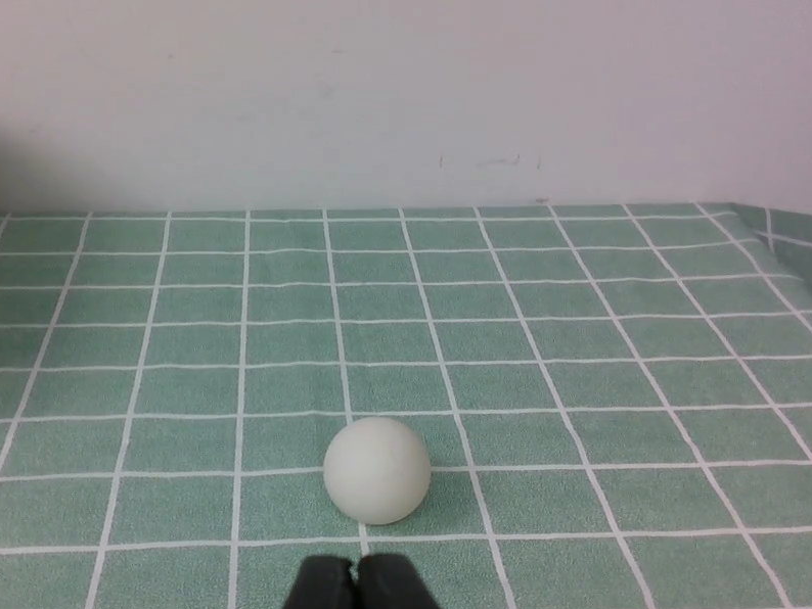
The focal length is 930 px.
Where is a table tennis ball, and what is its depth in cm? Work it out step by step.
Location: (376, 458)
Edge pixels: (323, 471), (430, 471)
Span in pixels = 430 - 323 = 107 px
Actual span ≈ 4.0 cm
Distance from the camera = focal length · actual span / span in pixels = 930 · 4.0 / 107 = 34.8 cm
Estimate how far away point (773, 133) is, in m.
0.590
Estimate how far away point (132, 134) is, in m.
0.562
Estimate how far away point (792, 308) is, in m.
0.500
